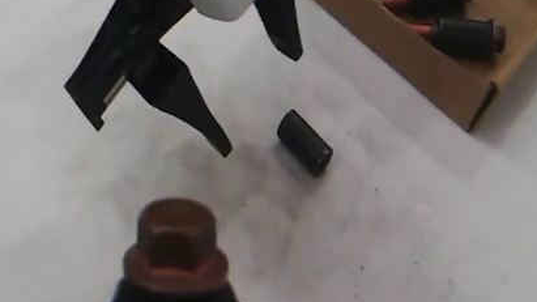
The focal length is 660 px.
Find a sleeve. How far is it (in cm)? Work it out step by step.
Pixel: (305, 140)
Opposite edges: (282, 120), (327, 166)
Span in pixels = √((327 − 282)² + (166 − 120)²) = 64 px
Actual span ≈ 3.7 cm
Depth = focal length × actual span ÷ span in pixels = 660 × 3.7 ÷ 64 = 38.2 cm
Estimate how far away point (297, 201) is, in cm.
37.6
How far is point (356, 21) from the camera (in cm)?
42.9
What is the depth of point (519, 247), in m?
0.358
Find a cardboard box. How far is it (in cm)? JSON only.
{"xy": [386, 41], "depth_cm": 41.6}
